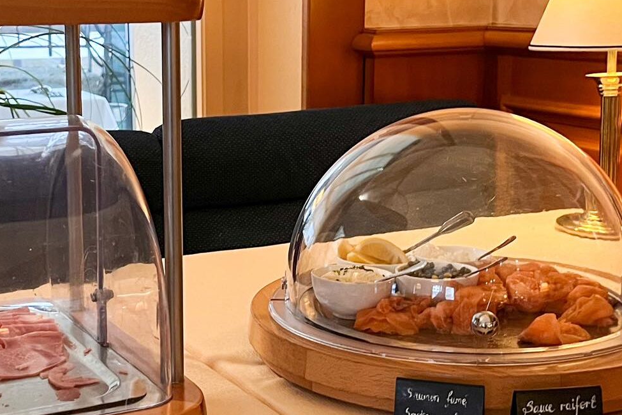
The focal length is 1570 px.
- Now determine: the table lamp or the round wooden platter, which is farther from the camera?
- The table lamp lies farther out.
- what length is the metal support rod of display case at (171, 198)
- close to 0.30 m
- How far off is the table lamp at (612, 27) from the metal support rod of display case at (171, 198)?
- They're about 1.47 m apart.
